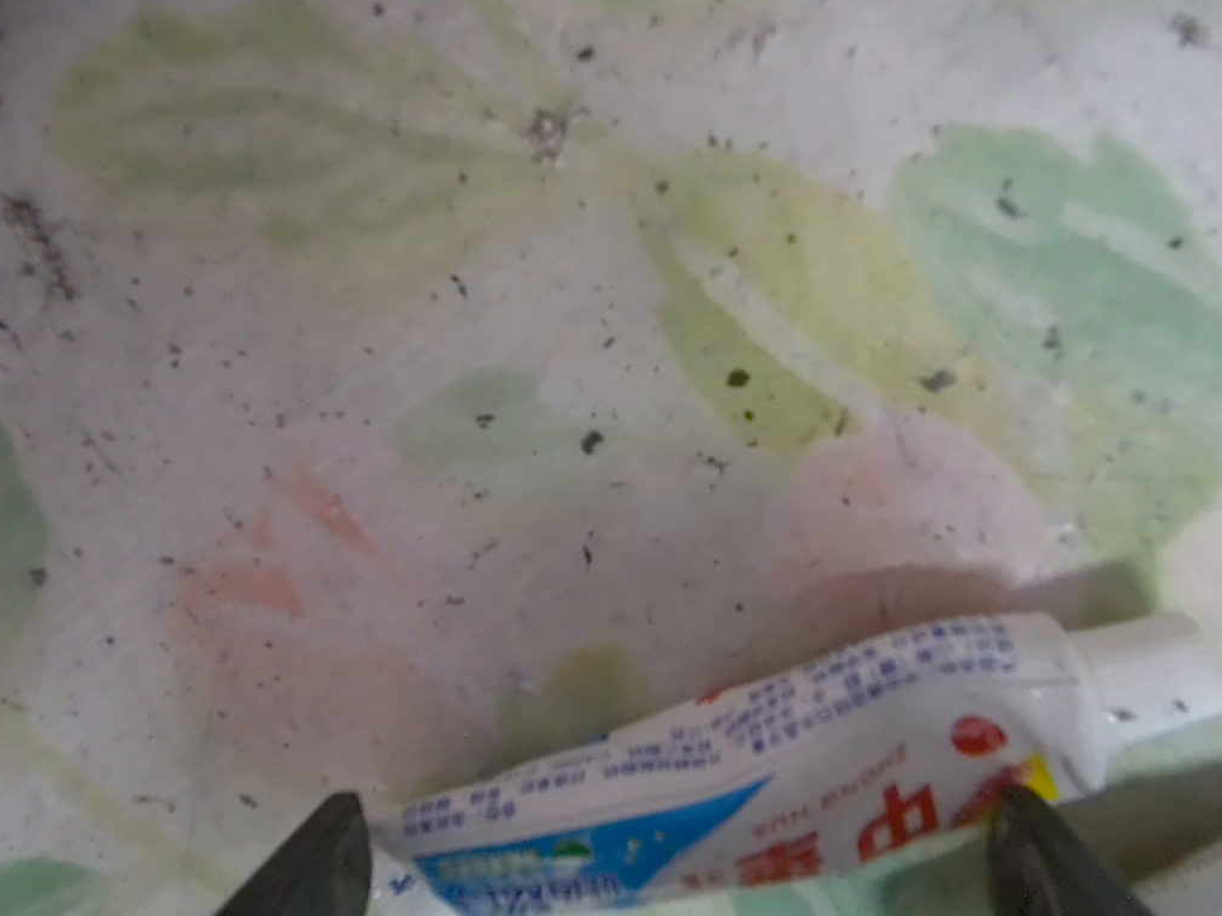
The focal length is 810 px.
the toothpaste tube at [746, 782] → the table at [686, 185] length:
6.4 cm
